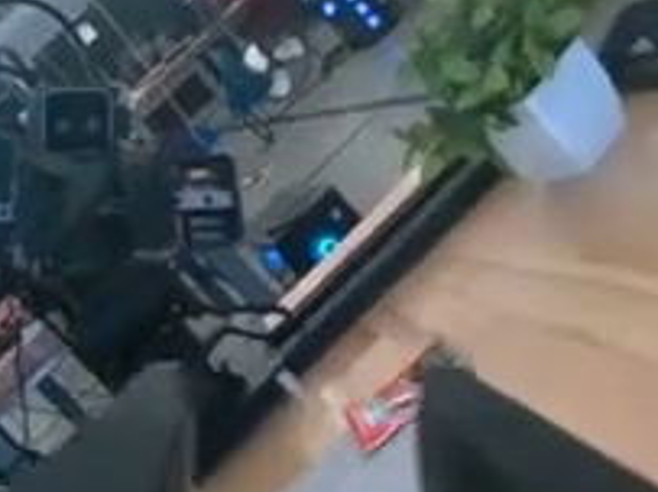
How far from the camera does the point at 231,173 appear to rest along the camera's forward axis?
2.140ft

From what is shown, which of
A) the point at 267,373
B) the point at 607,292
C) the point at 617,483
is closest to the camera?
the point at 617,483

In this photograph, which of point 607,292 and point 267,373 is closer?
point 607,292

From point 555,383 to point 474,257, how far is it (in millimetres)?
208

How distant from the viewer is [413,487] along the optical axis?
532mm

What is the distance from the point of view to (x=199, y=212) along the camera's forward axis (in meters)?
0.636

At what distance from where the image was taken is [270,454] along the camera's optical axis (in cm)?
69.3

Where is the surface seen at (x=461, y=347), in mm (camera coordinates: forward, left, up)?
(624, -76, -60)

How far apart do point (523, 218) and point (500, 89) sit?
10.1 cm

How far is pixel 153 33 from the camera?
4.284 meters

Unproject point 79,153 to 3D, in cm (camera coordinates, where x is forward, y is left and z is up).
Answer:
(62.0, 15.1, 5.6)

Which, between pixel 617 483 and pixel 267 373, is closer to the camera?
pixel 617 483

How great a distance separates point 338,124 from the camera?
4163 mm

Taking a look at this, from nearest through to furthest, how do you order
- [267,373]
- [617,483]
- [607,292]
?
[617,483], [607,292], [267,373]

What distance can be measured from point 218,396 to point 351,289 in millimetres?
127

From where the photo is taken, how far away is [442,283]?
0.723 metres

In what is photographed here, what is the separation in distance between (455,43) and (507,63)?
0.034 m

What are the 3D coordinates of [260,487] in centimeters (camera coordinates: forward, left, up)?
(66.3, 4.4, -15.3)

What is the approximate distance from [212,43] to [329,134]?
2.133 feet

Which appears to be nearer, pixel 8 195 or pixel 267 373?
pixel 8 195

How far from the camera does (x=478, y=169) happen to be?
803 millimetres

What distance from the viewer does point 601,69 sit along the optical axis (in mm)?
684

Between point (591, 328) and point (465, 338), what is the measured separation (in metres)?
0.104
